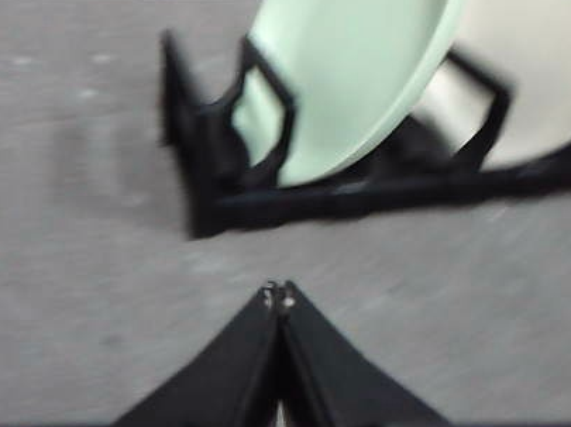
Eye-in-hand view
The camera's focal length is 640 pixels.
Compute the x-y correction (tool frame, no approach) needed to point the gripper at the green plate at (354, 26). (in cm) Answer in JSON. Positive means right and up.
Answer: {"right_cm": 4.7, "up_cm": 1.8}
How far would the fingers have to move in a straight line to touch the rack at (410, 169), in cm? Answer in JSON.
Answer: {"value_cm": 31.1}
How far forward along the approach axis does the green plate at (354, 26) sit relative to the gripper's fingertips, in cm? Answer in JSON.
Answer: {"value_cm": 30.2}
